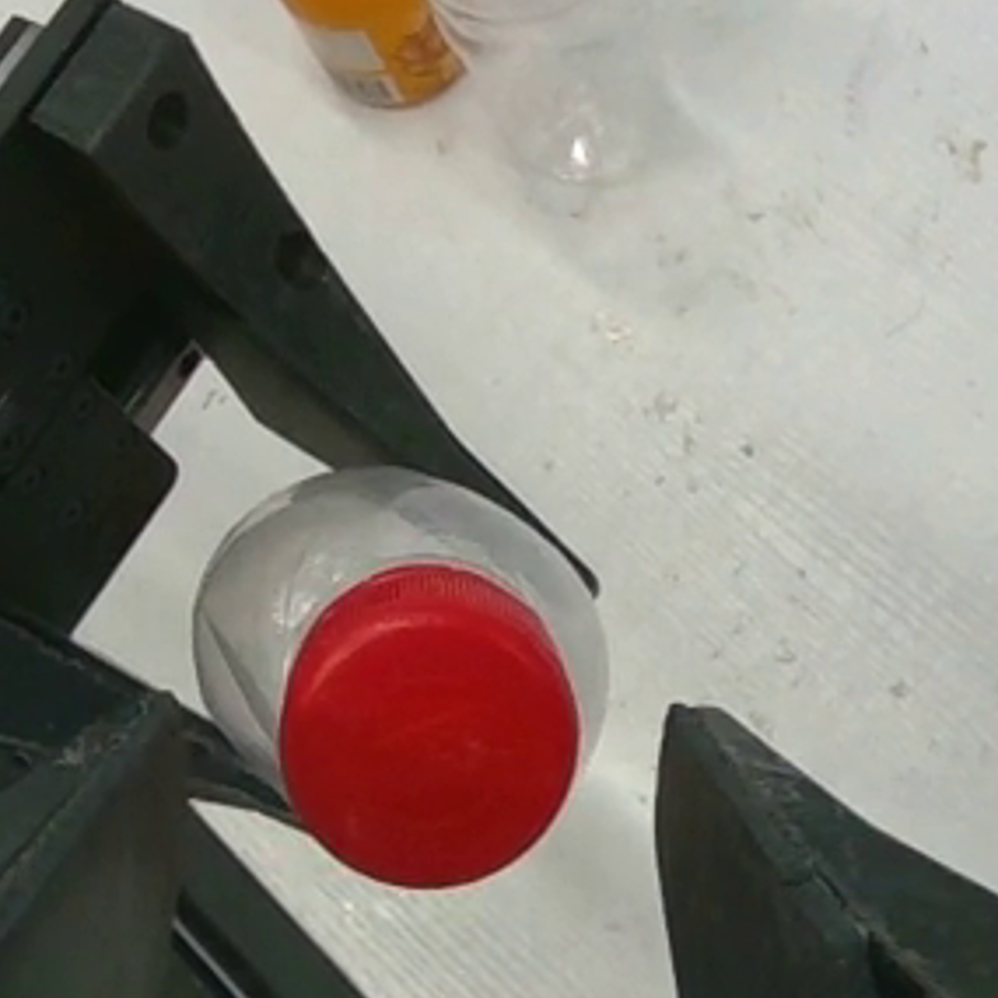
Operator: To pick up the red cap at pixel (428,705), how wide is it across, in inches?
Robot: Around 1.2 in across.
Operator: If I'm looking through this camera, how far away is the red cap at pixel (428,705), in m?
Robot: 0.157 m or so.
